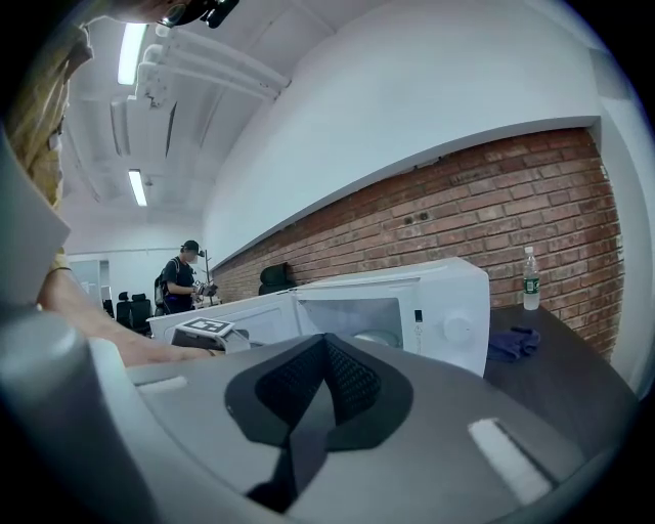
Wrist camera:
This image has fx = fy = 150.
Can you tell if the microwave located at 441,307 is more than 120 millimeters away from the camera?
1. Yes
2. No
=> 1
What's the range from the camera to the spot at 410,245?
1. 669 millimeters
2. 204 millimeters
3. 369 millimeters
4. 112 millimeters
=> 1
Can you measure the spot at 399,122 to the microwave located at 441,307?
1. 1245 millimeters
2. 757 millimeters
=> 2
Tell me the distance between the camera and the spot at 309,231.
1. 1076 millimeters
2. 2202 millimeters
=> 1
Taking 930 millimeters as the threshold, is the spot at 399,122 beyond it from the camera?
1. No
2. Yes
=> 1
